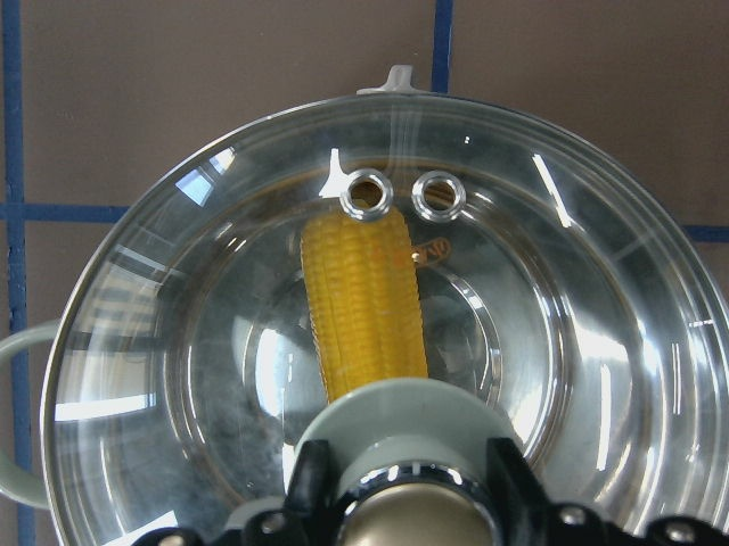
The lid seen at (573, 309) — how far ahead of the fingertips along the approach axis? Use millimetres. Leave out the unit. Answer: 76
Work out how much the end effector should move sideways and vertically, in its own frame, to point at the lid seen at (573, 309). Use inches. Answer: 3.1 right, then 1.4 up
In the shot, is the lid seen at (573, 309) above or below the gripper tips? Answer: above
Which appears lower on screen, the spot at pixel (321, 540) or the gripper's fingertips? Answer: the spot at pixel (321, 540)
